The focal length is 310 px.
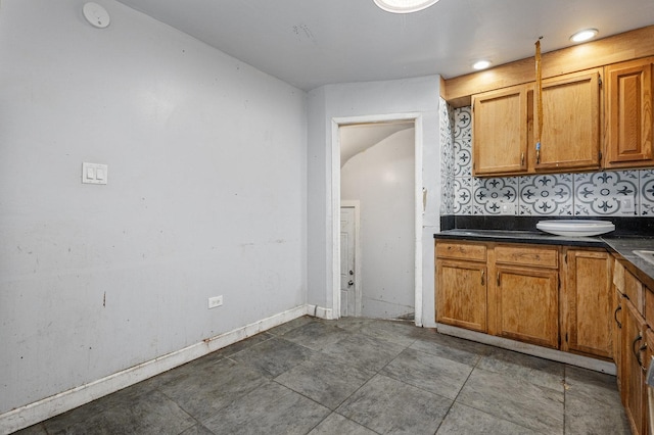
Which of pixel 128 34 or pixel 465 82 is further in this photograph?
pixel 465 82

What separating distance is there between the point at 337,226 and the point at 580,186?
6.90 feet

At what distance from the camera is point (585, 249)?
211 cm

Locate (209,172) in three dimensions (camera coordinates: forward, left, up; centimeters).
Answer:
(242, 90, 35)

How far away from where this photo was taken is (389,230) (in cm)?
432

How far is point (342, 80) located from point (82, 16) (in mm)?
1990

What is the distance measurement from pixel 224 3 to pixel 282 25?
1.29 ft

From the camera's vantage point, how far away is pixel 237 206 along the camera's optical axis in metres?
2.63

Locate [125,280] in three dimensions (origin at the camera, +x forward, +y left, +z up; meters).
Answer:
(1.95, 1.25, -0.39)

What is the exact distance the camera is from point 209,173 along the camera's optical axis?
95.2 inches

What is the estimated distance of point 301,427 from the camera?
5.14 feet

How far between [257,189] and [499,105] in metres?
2.24

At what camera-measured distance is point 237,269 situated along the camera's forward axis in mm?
2635

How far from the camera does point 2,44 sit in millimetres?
1533

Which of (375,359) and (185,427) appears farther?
(375,359)

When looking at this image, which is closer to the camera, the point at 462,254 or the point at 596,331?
the point at 596,331

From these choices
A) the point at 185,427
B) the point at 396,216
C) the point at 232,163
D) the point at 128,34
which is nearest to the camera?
the point at 185,427

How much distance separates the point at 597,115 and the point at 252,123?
8.80 ft

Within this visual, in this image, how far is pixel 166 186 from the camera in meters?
2.16

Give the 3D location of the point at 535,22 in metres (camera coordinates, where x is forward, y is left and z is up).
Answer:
(2.09, -1.39, 1.30)

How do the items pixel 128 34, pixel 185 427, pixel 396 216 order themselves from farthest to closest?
pixel 396 216 > pixel 128 34 > pixel 185 427

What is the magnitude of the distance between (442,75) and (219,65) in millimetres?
1974

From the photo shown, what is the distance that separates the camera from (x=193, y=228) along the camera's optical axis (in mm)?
2314
